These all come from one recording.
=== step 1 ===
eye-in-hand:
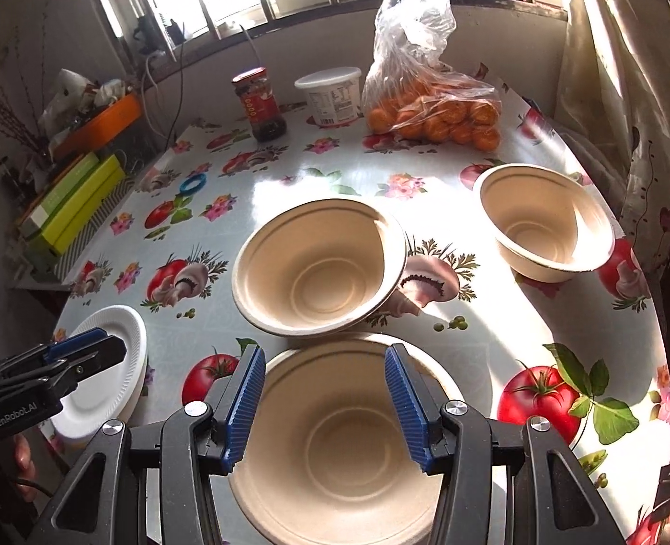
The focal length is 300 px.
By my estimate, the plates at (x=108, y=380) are 23.8 cm from the camera.
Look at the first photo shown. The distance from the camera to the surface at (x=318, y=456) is 16.6 cm.
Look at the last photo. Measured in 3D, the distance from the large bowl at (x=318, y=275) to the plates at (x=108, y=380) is 26.2 cm.
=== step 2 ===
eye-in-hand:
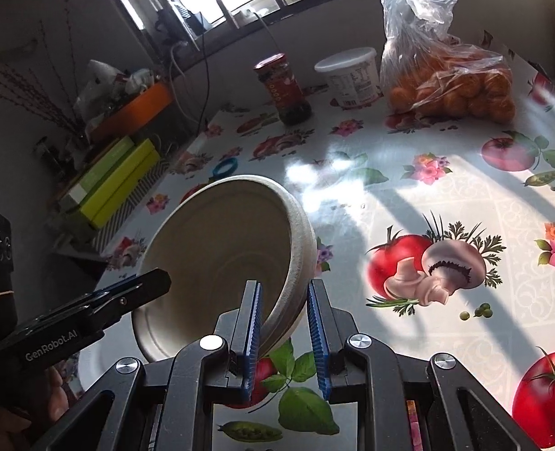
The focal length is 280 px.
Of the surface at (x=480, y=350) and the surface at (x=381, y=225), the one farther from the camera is the surface at (x=381, y=225).
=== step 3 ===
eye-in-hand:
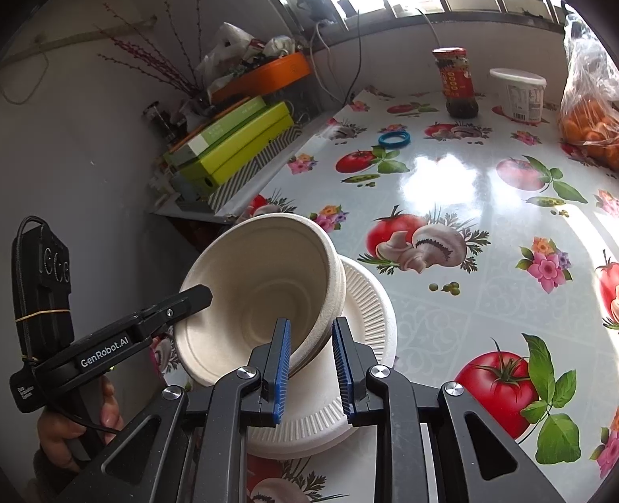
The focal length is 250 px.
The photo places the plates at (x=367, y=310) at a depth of 17.3 cm.
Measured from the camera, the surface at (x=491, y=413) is 9.4 cm away.
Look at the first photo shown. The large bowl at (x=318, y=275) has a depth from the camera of 25.6 cm.
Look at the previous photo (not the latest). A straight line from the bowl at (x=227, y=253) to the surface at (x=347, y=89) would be 37.6 cm long.
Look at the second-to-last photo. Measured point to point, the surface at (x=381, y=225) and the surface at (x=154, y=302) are 20.9 cm apart.
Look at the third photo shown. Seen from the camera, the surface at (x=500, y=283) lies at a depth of 14.8 cm.
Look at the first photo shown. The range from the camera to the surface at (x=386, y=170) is 34.7 cm.
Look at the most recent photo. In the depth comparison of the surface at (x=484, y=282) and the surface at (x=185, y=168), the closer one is the surface at (x=484, y=282).
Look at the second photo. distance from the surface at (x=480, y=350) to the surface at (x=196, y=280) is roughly 21.1 cm
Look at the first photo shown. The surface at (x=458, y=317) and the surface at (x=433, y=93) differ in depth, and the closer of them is the surface at (x=458, y=317).
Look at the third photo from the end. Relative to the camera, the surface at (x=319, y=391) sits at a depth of 17.6 cm.
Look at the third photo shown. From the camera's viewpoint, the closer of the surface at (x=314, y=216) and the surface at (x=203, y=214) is the surface at (x=314, y=216).
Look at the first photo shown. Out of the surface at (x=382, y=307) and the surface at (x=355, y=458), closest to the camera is the surface at (x=355, y=458).
